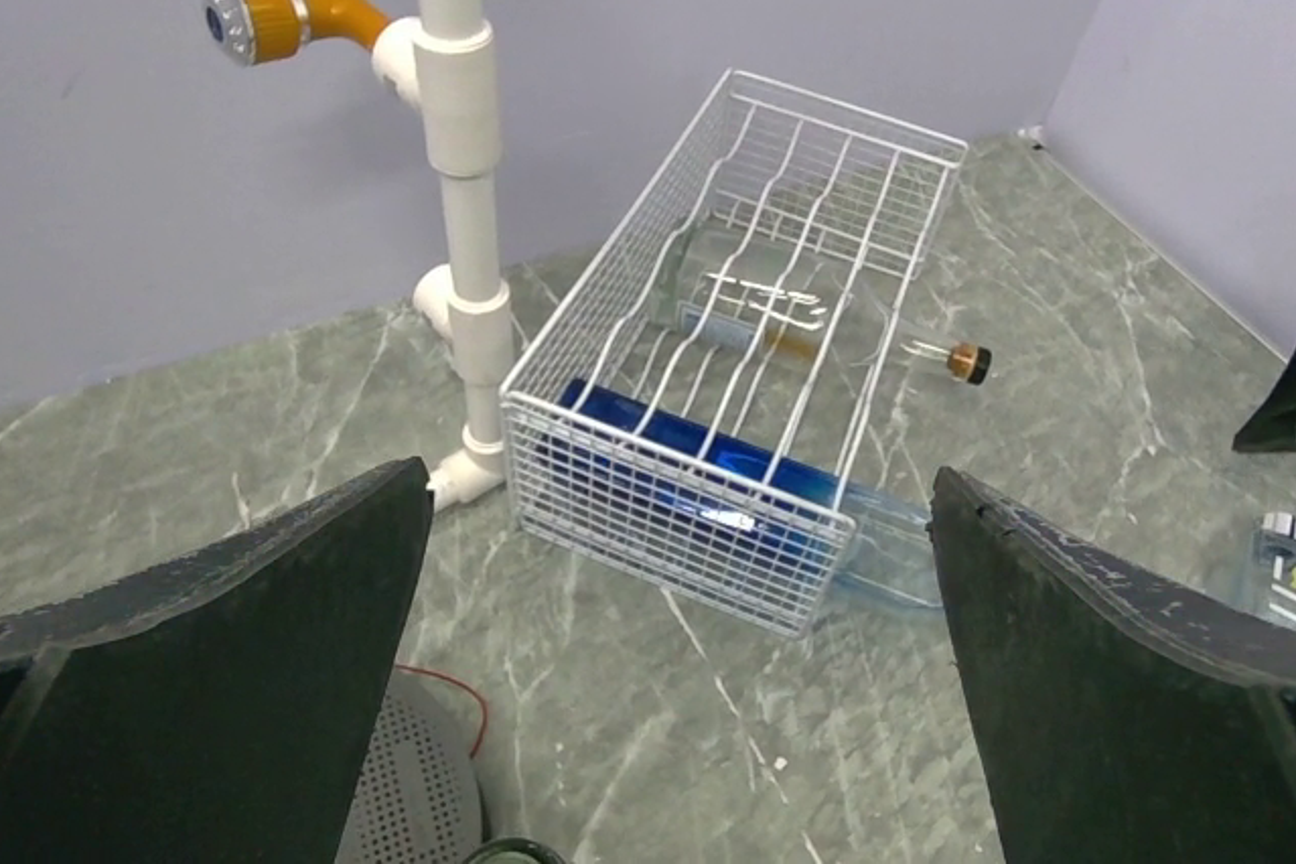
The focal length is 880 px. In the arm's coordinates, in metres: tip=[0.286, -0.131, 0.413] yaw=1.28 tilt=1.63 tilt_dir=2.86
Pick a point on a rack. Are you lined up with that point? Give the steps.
Rack: pixel (654, 499)
Spot straight below the gripper: below the picture
Offset right in the picture ≈ 0.004 m
Offset up in the picture ≈ 0.197 m
Picture right, in the arm's axes = (cos(yaw), sin(yaw)) = (cos(1.28), sin(1.28)) = (0.287, 0.958)
Picture up, in the arm's axes = (-sin(yaw), cos(yaw)) = (-0.958, 0.287)
Move = offset right * picture right + offset up * picture up = 0.004 * (0.287, 0.958) + 0.197 * (-0.958, 0.287) = (-0.188, 0.060) m
Target = tip + move = (0.286, -0.131) + (-0.188, 0.060) = (0.098, -0.071) m
Length of the move = sqrt((-0.188)^2 + 0.060^2) = 0.197 m
Lined up (within 0.02 m)? 0.197 >= 0.02, so no
